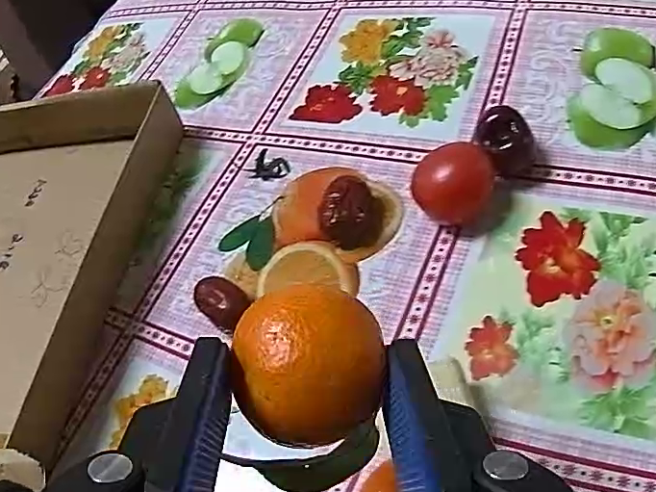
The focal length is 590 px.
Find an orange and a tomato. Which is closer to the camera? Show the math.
Orange: pixel (305, 346), depth ≈ 10.8 cm
Tomato: pixel (455, 176), depth ≈ 22.5 cm
Depths: 10.8 < 22.5
Closer to the camera: orange
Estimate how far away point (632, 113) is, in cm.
24.1
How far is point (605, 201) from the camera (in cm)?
22.0
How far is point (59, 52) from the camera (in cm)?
137.6
